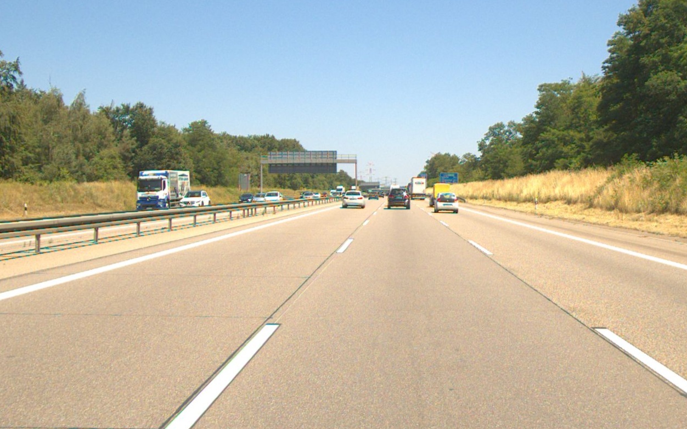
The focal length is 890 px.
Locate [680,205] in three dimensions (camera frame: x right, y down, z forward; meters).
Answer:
(14.54, -0.36, 37.24)

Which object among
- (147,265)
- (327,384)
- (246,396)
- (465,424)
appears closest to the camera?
(465,424)

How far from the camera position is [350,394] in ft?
22.3

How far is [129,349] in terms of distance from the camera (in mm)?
8581

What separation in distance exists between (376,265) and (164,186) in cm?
6435

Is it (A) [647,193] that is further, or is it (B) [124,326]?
(A) [647,193]

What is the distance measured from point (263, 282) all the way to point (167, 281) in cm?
153

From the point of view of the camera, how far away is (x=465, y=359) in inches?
315

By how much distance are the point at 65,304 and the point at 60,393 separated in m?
5.30

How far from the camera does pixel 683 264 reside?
19293 mm

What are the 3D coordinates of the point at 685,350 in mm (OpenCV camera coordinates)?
(3283, 1254, 8320)

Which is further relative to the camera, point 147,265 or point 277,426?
point 147,265

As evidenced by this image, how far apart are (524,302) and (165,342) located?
212 inches

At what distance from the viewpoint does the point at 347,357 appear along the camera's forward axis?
323 inches

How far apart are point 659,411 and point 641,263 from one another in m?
13.8

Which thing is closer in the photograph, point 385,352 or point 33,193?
point 385,352

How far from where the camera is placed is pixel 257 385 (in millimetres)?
7136

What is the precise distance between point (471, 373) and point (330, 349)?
1725mm

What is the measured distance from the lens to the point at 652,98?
76.2m

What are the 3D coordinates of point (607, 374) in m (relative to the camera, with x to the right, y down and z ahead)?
(2.23, 1.29, 7.36)

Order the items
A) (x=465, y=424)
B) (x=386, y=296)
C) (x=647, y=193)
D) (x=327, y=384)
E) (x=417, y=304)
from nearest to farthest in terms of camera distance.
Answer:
(x=465, y=424)
(x=327, y=384)
(x=417, y=304)
(x=386, y=296)
(x=647, y=193)

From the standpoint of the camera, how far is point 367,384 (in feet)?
23.0

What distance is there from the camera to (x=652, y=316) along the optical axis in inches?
424
